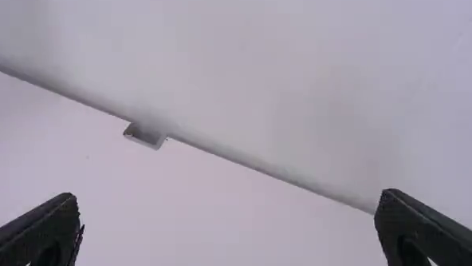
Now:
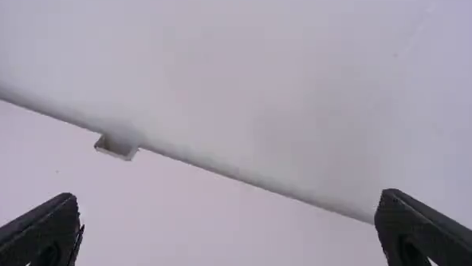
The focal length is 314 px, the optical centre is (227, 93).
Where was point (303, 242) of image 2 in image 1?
[322, 233]
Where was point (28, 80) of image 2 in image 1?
[63, 68]
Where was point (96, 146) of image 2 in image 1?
[126, 134]
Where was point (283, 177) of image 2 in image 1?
[304, 170]
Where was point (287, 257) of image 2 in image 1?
[306, 247]
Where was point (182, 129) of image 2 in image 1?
[209, 120]
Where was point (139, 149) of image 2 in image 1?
[167, 138]
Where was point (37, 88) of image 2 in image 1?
[71, 76]
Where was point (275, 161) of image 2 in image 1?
[297, 155]
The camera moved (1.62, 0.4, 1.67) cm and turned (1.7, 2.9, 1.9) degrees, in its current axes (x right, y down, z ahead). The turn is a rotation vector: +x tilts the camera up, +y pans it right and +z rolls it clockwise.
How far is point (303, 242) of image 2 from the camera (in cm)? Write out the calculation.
Match in image 1: (322, 233)
Lens distortion: small
With the camera's turn undone = (322, 233) rotated by (-1.7, -2.9, -1.9) degrees = (311, 239)
Disparity in x = 311 - 303 = 8 px, too small to triangulate
Estimated depth ≈ 44.0 cm
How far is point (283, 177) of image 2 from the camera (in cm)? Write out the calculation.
Match in image 1: (304, 170)
Lens distortion: small
With the camera's turn undone = (304, 170) rotated by (-1.7, -2.9, -1.9) degrees = (291, 177)
Disparity in x = 291 - 283 = 8 px, too small to triangulate
Estimated depth ≈ 49.6 cm
